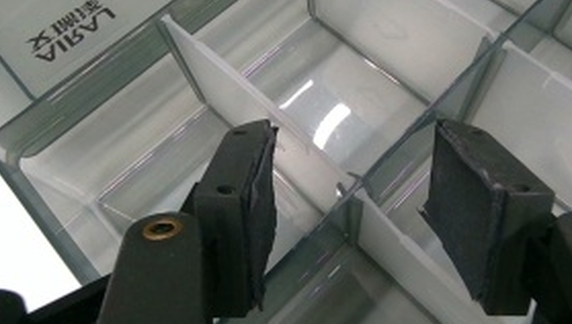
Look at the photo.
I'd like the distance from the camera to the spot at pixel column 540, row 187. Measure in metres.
The spot at pixel column 540, row 187 lies at roughly 0.062 metres from the camera.
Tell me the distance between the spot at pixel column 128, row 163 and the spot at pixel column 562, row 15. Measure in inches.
In the real scene, the spot at pixel column 128, row 163 and the spot at pixel column 562, row 15 are separated by 5.6 inches, point to point.
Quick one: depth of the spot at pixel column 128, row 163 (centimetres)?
The spot at pixel column 128, row 163 lies at roughly 14.1 centimetres from the camera.
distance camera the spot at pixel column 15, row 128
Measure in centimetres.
The spot at pixel column 15, row 128 lies at roughly 10.4 centimetres from the camera.
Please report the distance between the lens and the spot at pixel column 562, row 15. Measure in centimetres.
In this image, the depth of the spot at pixel column 562, row 15 is roughly 13.1 centimetres.
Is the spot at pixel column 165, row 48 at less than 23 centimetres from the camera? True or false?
True.
